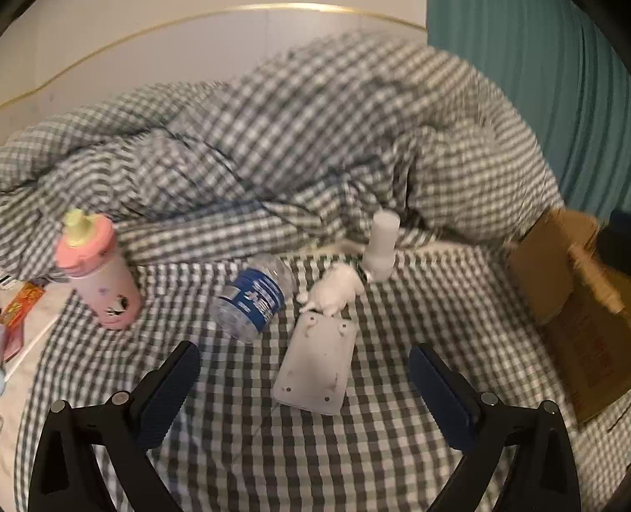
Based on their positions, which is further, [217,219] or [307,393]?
[217,219]

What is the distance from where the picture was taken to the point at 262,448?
0.17 meters

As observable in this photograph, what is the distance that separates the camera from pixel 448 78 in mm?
273

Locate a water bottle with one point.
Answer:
[253, 299]

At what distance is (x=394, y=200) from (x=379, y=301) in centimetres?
16.0

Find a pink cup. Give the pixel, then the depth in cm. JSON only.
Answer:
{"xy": [99, 270], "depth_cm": 20.7}

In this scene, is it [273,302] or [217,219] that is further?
[217,219]

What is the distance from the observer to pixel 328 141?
29.3cm

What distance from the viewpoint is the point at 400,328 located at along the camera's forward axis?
0.29 metres

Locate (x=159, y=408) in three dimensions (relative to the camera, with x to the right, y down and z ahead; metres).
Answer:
(-0.053, 0.051, 0.064)

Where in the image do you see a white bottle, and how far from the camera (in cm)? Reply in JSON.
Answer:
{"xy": [380, 251], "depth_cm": 30.7}

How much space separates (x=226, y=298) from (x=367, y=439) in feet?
0.63

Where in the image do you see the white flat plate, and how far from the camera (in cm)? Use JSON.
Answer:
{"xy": [316, 363], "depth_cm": 22.7}

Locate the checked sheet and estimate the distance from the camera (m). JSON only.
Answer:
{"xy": [314, 465], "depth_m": 0.164}

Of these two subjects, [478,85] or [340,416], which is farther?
[478,85]

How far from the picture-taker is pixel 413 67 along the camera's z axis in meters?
0.25

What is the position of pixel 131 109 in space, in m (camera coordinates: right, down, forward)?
(-0.289, -0.243, 0.284)

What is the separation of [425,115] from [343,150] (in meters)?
0.13

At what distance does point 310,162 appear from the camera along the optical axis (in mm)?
303

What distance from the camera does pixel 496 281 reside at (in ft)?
1.10

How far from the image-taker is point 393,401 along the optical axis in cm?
21.5

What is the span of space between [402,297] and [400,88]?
0.27 m
